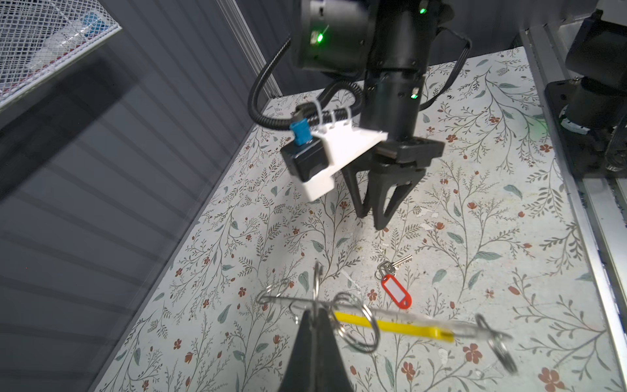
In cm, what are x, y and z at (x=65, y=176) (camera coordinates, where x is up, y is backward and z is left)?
(3.4, -40.0, 45.2)

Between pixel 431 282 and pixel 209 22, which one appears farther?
pixel 209 22

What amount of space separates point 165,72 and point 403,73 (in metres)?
0.585

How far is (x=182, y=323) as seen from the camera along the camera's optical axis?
0.420 m

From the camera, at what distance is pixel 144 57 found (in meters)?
0.497

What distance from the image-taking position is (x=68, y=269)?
0.408 metres

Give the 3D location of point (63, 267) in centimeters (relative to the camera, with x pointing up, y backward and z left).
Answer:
(-12.1, -40.3, 46.0)

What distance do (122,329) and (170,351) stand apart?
0.186 metres

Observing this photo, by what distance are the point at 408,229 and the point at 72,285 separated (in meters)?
0.620

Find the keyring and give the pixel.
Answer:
[396, 291]

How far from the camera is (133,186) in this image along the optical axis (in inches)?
19.37

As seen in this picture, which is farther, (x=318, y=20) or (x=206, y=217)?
(x=206, y=217)

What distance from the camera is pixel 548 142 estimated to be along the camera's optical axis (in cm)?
34.7

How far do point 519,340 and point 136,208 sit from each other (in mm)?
690

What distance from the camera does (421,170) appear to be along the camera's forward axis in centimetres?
23.0

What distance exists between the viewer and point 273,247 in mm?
438

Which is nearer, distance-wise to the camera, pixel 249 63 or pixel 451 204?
pixel 451 204

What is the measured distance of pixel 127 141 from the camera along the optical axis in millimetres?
477
